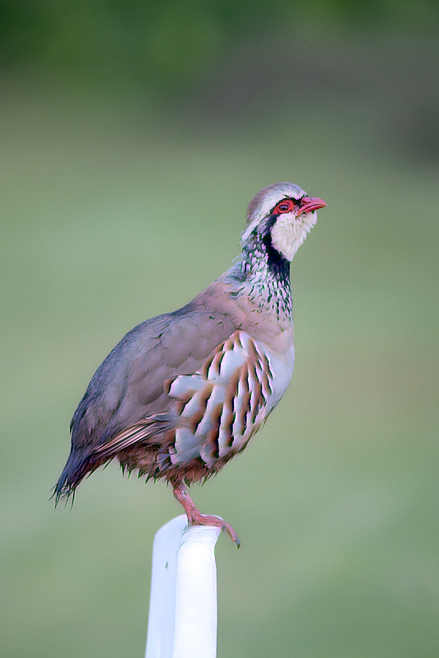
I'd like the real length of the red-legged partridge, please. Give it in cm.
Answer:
Roughly 33.0 cm.
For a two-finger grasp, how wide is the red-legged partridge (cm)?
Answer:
Roughly 12.9 cm.
